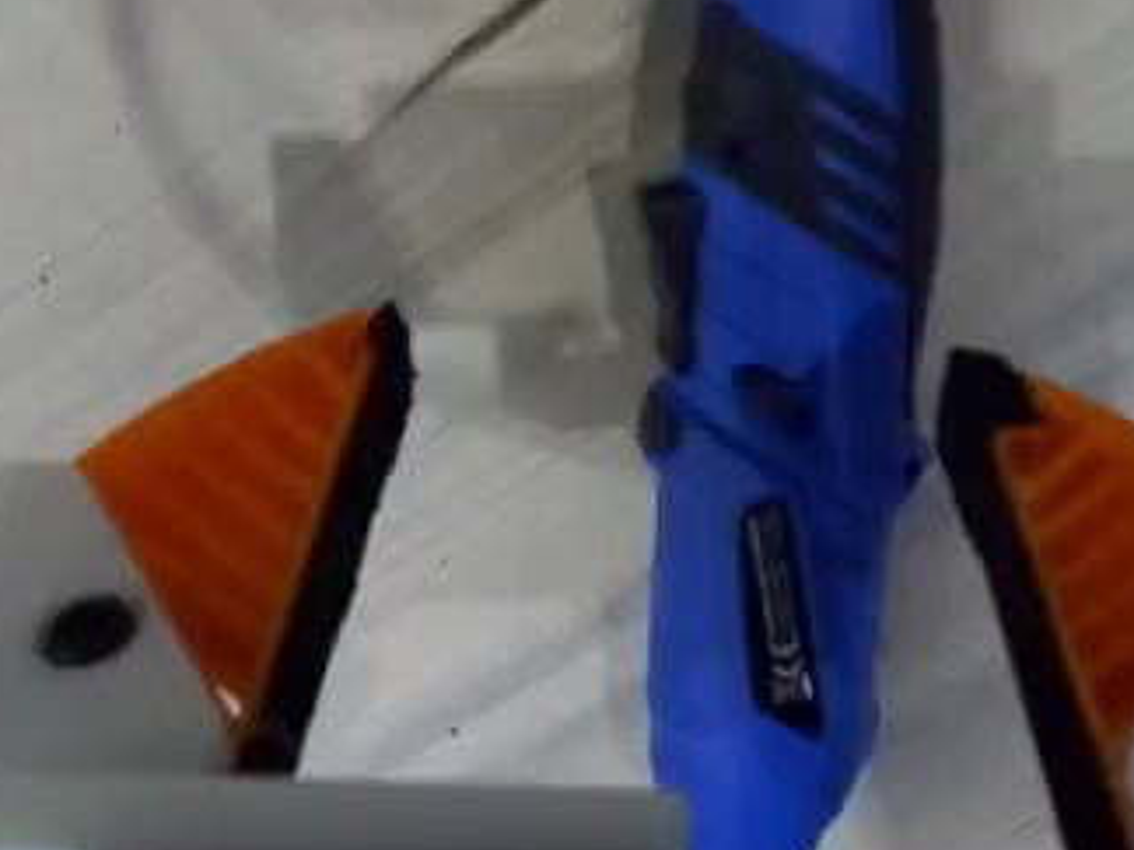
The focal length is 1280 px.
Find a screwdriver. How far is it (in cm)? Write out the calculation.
Pixel: (775, 358)
Endpoints: (649, 391), (911, 399)
Apparent span = sqrt((911 - 649)**2 + (399 - 391)**2) = 262 px
Real span ~ 4.8 cm
Distance = focal length * real span / apparent span = 1280 * 4.8 / 262 = 23.5 cm
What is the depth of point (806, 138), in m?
0.212
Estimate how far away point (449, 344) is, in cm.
25.9
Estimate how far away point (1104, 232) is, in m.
0.260
